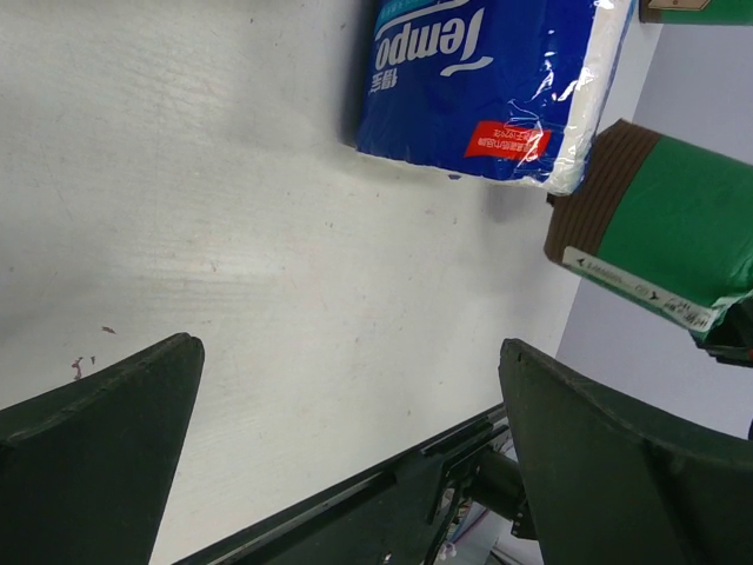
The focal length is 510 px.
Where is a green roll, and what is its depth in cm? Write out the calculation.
Pixel: (671, 228)
Edge pixels: (644, 306), (700, 147)
Span in the image = √((700 - 644)² + (306 - 147)²) = 169 px
True span ≈ 10.9 cm
Distance from the camera = focal length × true span / span in the image = 510 × 10.9 / 169 = 32.9 cm
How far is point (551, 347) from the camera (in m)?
0.750
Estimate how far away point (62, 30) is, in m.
0.141
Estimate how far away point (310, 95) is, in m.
0.223
